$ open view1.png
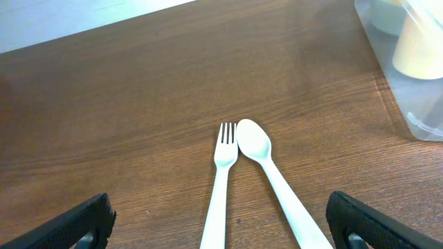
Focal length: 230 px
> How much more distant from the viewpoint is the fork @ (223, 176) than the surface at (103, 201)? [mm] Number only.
135
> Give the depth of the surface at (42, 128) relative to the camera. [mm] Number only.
348
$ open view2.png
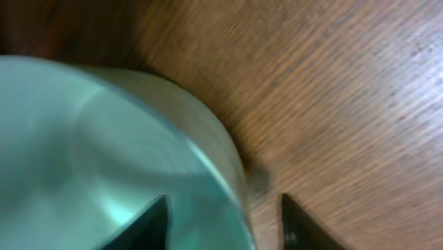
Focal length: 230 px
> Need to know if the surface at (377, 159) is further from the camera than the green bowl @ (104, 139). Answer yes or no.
no
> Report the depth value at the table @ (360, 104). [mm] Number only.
83
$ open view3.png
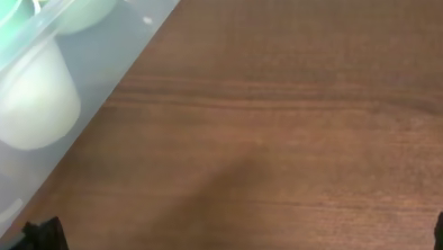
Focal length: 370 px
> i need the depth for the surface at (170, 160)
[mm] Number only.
251
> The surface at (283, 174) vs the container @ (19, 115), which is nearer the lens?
container @ (19, 115)
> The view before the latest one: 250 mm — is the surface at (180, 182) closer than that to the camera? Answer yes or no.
yes
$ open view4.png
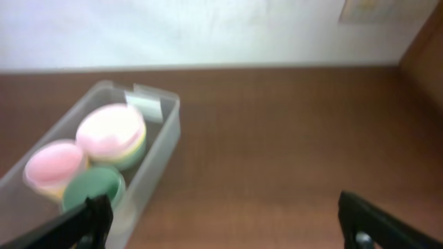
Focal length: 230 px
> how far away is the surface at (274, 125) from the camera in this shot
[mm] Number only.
509
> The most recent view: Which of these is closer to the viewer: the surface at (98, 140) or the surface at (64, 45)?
surface at (98, 140)
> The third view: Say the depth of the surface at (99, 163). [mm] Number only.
254
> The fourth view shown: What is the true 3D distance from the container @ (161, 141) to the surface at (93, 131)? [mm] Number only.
156
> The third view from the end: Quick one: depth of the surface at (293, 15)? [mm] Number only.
77
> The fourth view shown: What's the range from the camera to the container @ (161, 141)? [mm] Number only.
383
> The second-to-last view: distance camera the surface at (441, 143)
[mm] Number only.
239
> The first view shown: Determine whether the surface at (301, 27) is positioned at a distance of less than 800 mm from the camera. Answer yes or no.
yes
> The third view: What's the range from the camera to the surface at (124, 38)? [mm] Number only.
284
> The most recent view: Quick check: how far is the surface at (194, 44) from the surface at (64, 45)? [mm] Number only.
360
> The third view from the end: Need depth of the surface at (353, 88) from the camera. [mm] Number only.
82
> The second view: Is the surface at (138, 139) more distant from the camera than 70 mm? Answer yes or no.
yes
